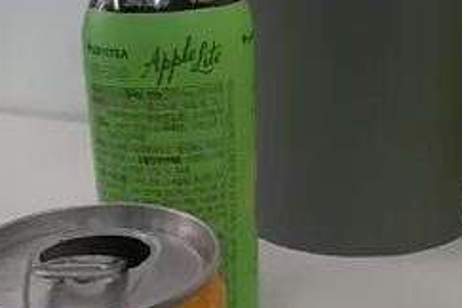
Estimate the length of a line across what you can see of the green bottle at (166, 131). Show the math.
Real size: about 6.0 cm
Opposite edges: (92, 134), (256, 129)
Size in pixels = sqrt((256 - 92)^2 + (134 - 129)^2) = 164 px
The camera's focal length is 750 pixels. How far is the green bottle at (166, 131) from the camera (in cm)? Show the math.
Depth = focal length * real size / size in pixels = 750 * 6.0 / 164 = 27.4 cm
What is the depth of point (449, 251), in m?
0.431
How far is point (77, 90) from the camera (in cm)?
73.9
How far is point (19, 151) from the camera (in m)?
0.672
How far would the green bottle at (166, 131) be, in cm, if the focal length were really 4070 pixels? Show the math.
Depth = focal length * real size / size in pixels = 4070 * 6.0 / 164 = 148.9 cm
